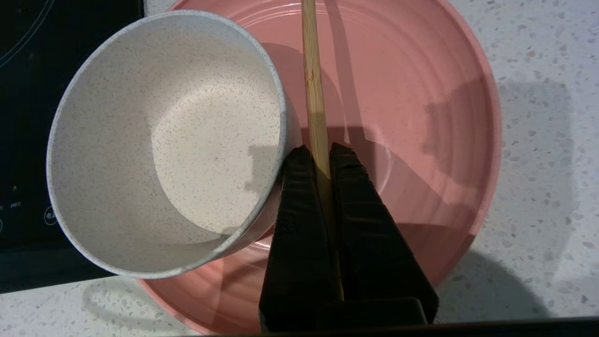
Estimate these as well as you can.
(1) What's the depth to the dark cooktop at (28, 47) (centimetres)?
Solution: approx. 23.2cm
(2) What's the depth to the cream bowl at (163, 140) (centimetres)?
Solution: approx. 17.7cm
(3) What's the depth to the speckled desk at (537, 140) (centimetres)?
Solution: approx. 14.0cm
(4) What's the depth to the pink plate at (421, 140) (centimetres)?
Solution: approx. 15.1cm
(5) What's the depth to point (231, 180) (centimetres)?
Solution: approx. 16.9cm
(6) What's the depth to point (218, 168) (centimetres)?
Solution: approx. 17.1cm
